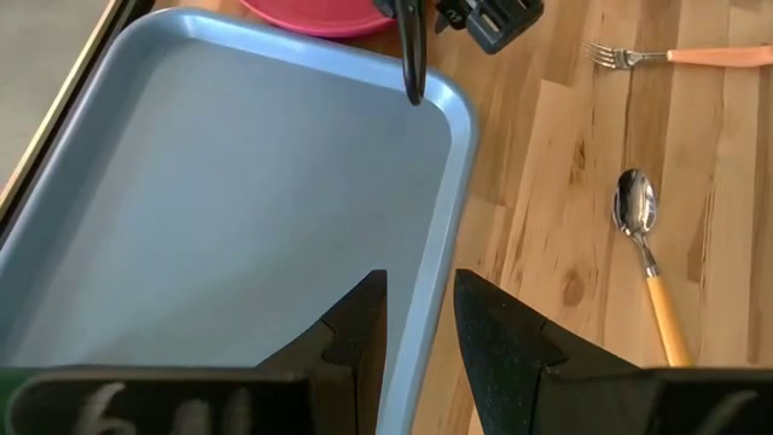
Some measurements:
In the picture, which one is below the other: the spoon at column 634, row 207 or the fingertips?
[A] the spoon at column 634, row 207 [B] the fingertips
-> B
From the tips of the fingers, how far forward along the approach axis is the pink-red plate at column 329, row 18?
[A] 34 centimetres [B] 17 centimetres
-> A
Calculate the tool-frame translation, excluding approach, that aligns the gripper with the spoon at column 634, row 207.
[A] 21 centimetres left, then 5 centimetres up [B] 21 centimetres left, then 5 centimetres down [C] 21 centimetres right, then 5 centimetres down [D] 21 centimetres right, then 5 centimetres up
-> C
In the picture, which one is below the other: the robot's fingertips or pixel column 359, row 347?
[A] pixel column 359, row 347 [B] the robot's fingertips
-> A
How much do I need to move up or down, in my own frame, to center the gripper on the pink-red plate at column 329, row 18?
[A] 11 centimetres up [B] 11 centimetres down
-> A
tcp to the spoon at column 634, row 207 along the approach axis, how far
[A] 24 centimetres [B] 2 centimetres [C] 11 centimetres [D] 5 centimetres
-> A
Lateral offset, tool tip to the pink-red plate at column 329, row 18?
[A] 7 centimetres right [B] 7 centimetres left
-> B
